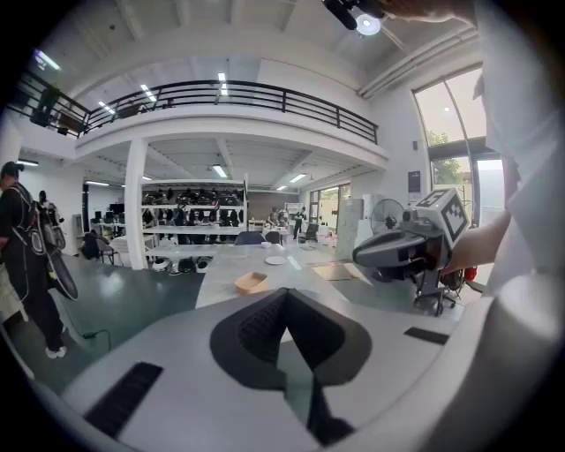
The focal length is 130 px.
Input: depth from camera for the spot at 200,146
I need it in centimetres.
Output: The z-distance from the camera to the spot at 200,146 is 255.1 cm.
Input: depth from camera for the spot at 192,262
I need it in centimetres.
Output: The z-distance from the camera to the spot at 192,262 is 216.4 cm.
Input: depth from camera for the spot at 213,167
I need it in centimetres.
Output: The z-distance from the camera to the spot at 213,167 is 315.5 cm.
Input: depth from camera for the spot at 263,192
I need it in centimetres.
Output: The z-distance from the camera to the spot at 263,192 is 572.3 cm.
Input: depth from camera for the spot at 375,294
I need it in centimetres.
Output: The z-distance from the camera to the spot at 375,294 is 158.1 cm.
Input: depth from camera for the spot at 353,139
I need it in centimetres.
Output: The z-distance from the camera to the spot at 353,139 is 222.6 cm.
